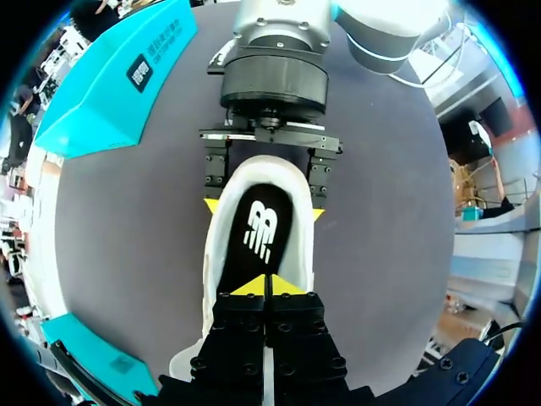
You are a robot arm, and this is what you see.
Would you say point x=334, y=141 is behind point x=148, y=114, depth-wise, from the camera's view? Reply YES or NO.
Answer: NO.
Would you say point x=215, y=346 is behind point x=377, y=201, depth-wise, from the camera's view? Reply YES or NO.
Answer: NO.
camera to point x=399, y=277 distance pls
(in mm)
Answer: 219
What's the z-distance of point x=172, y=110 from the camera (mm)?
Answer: 233
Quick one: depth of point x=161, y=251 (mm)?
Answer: 209
